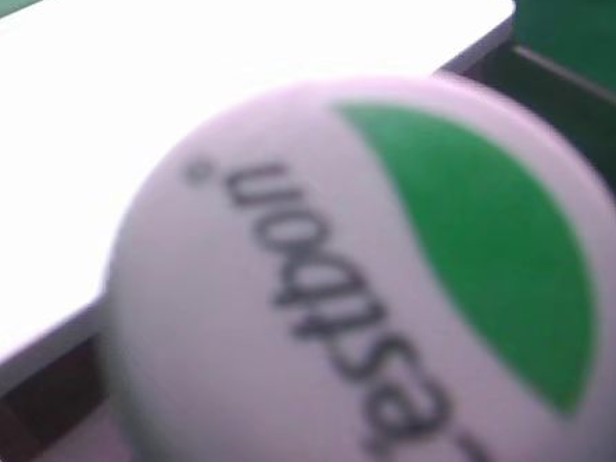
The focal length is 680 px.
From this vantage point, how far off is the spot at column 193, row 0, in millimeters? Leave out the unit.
448
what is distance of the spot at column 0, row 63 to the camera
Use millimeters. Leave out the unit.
410
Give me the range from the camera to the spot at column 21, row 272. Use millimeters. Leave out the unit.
276
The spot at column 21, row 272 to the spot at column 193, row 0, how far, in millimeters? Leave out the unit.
245
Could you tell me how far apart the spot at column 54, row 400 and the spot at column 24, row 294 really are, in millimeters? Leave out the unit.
44
